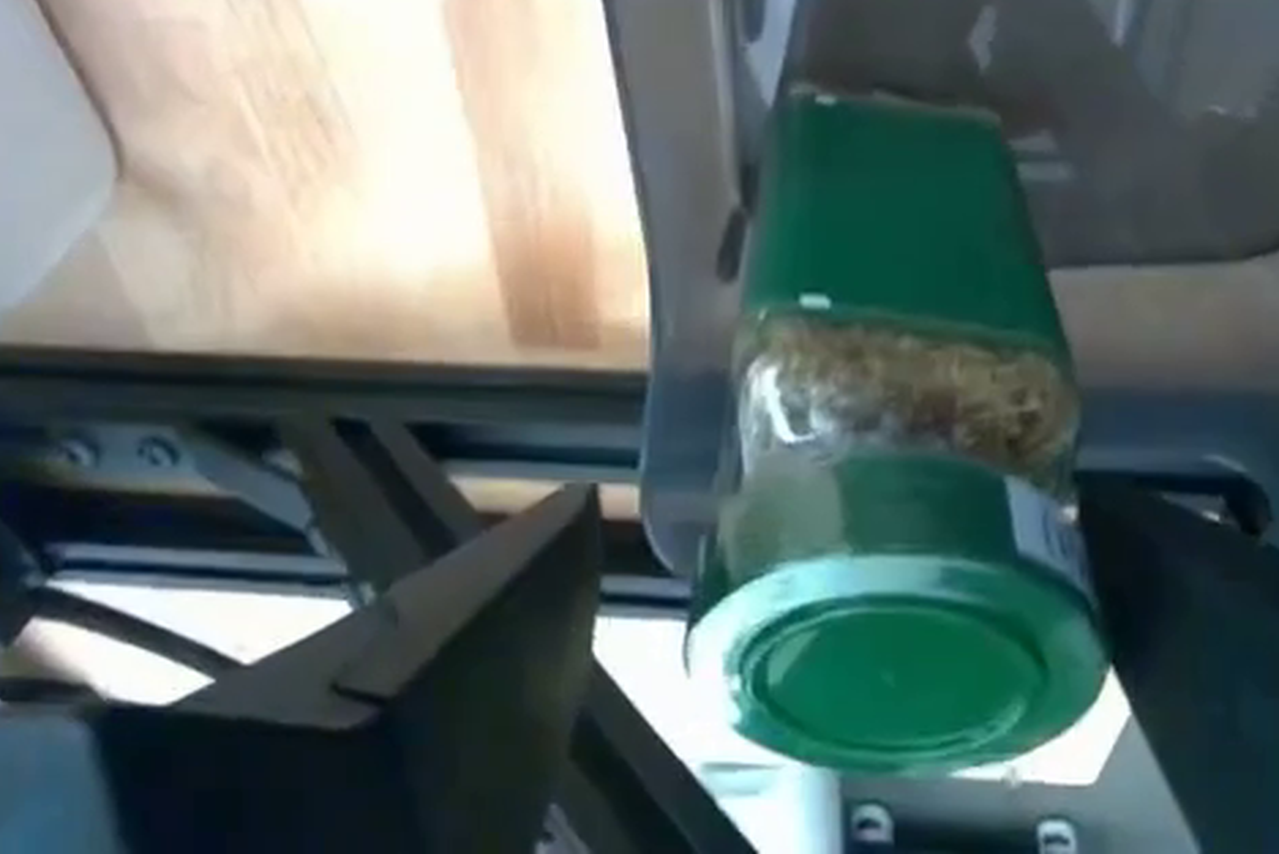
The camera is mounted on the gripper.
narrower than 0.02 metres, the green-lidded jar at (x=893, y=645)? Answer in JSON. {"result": false}
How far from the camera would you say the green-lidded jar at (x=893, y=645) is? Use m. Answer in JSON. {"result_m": 0.094}
